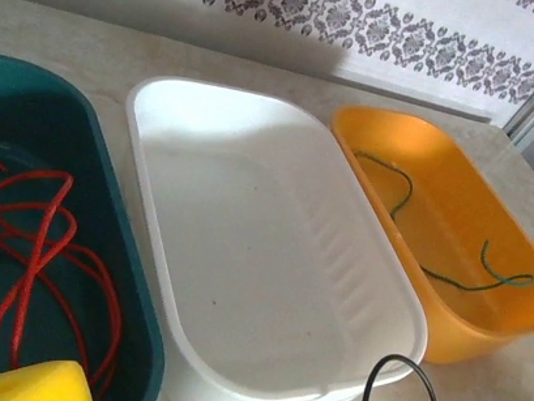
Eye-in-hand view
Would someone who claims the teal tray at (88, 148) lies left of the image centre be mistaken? no
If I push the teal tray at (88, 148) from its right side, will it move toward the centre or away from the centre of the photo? away from the centre
